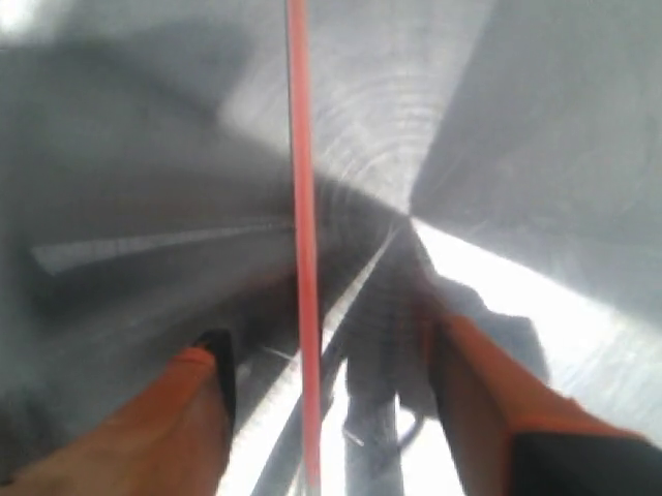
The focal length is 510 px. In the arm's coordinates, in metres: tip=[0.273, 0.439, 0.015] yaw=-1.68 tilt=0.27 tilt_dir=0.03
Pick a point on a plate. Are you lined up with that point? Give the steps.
Plate: at (497, 124)
Going straight down, the gripper lands at: (336, 342)
Error right in the picture ≈ 0.042 m
Error up in the picture ≈ 0.060 m
Picture right, in the arm's axes = (cos(yaw), sin(yaw)) = (cos(-1.68), sin(-1.68)) = (-0.109, -0.994)
Picture up, in the arm's axes = (-sin(yaw), cos(yaw)) = (0.994, -0.109)
Move = error right · picture right + error up · picture up = 0.042 · (-0.109, -0.994) + 0.060 · (0.994, -0.109) = (0.055, -0.048) m
Goal = tip + move = (0.273, 0.439) + (0.055, -0.048) = (0.328, 0.391) m
Distance to move = √(0.055² + (-0.048)²) = 0.073 m
Lined up (within 0.02 m)? 0.073 ≥ 0.02, so no
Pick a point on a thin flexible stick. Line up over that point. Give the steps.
Thin flexible stick: at (302, 207)
Going straight down, the gripper lands at: (336, 342)
Error right in the picture ≈ -0.011 m
Error up in the picture ≈ 0.037 m
Picture right, in the arm's axes = (cos(yaw), sin(yaw)) = (cos(-1.68), sin(-1.68)) = (-0.109, -0.994)
Picture up, in the arm's axes = (-sin(yaw), cos(yaw)) = (0.994, -0.109)
Move = error right · picture right + error up · picture up = -0.011 · (-0.109, -0.994) + 0.037 · (0.994, -0.109) = (0.038, 0.007) m
Goal = tip + move = (0.273, 0.439) + (0.038, 0.007) = (0.311, 0.446) m
Distance to move = √(0.038² + 0.007²) = 0.039 m
Already lined up (within 0.02 m)? 0.039 ≥ 0.02, so no
